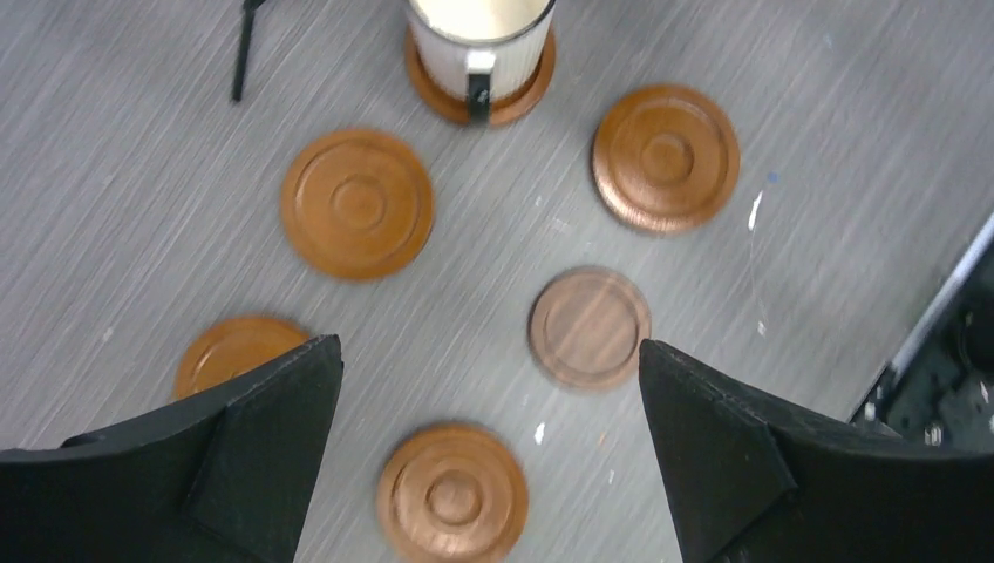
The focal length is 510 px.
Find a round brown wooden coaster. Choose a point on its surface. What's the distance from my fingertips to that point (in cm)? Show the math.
Where the fingertips would meet: pixel (488, 345), depth ≈ 14.9 cm
Round brown wooden coaster: pixel (454, 487), depth ≈ 36.6 cm
Ahead = object depth - fingertip depth = 36.6 - 14.9 = 21.7 cm
Right of the fingertips ≈ -2.8 cm
Down from the fingertips ≈ 12.9 cm
Straight-line distance = √(ahead² + right² + down²) = √(21.7² + (-2.8)² + 12.9²) = 25.4 cm
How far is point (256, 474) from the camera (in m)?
0.097
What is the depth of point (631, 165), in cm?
37.1
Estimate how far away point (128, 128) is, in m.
0.364
